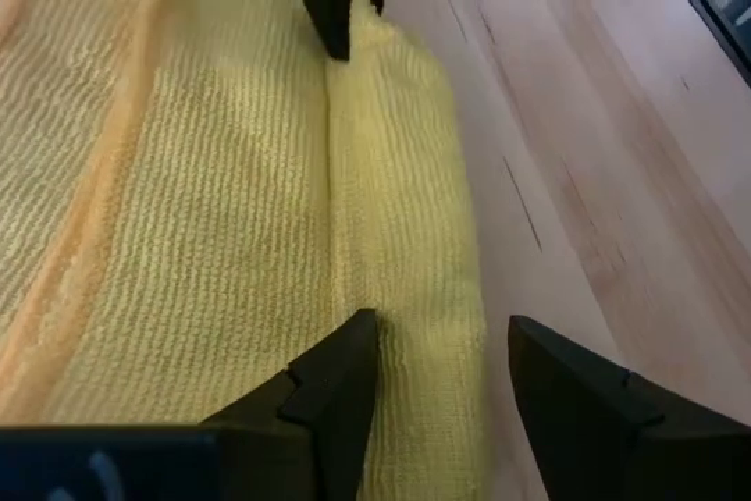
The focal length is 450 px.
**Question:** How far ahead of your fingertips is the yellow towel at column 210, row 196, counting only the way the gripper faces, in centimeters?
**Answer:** Around 1.9 cm

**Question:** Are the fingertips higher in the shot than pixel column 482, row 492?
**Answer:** Yes

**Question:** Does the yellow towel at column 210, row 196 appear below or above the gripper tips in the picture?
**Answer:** Above

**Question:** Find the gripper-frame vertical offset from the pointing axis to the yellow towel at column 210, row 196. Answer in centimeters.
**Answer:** 2.9 cm up

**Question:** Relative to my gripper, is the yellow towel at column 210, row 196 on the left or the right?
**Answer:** Left

